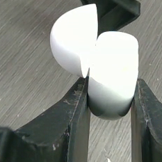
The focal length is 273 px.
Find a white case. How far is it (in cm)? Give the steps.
Position in the image: (99, 52)
Edges: (69, 11), (131, 101)
Size in the image = sqrt((131 - 69)**2 + (101 - 11)**2) = 109 px
True size ~ 4.8 cm
Depth = focal length * true size / size in the image = 273 * 4.8 / 109 = 12.0 cm
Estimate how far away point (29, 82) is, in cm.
31.4
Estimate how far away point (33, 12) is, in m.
0.380
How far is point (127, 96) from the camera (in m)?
0.109
